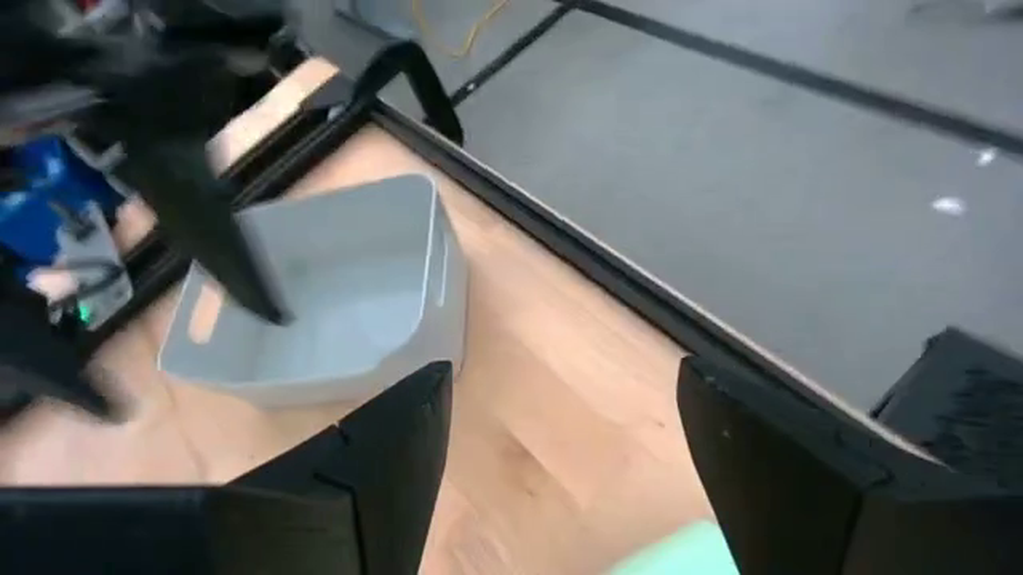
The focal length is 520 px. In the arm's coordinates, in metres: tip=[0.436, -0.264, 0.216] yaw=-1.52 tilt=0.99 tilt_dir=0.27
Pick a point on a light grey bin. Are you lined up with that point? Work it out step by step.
Light grey bin: at (360, 241)
Going straight down, the gripper lands at: (656, 537)
Error right in the picture ≈ -0.199 m
Error up in the picture ≈ 0.220 m
Picture right, in the arm's axes = (cos(yaw), sin(yaw)) = (cos(-1.52), sin(-1.52)) = (0.051, -0.999)
Picture up, in the arm's axes = (-sin(yaw), cos(yaw)) = (0.999, 0.051)
Move = error right * picture right + error up * picture up = -0.199 * (0.051, -0.999) + 0.220 * (0.999, 0.051) = (0.210, 0.210) m
Goal = tip + move = (0.436, -0.264) + (0.210, 0.210) = (0.646, -0.054) m
Length of the move = sqrt(0.210^2 + 0.210^2) = 0.297 m
Lined up (within 0.02 m)? 0.297 >= 0.02, so no
